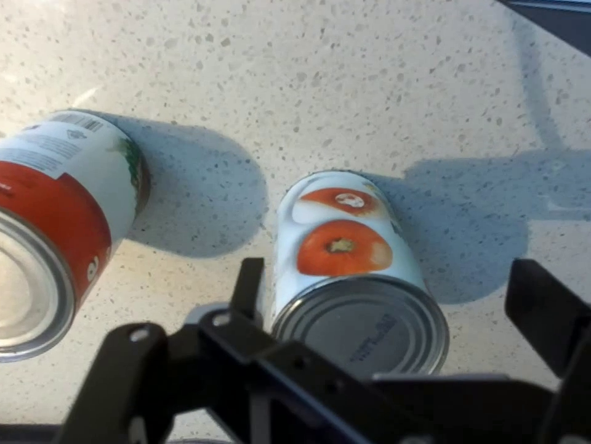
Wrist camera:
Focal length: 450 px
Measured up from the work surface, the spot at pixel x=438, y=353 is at 11.0cm.
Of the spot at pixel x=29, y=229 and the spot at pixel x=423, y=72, the spot at pixel x=29, y=229 is higher.
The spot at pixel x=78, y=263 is 10.2cm above the work surface.
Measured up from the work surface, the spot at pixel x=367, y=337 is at 10.9cm.
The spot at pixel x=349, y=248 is 8.9cm above the work surface.
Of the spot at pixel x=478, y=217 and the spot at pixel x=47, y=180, the spot at pixel x=47, y=180 is higher.
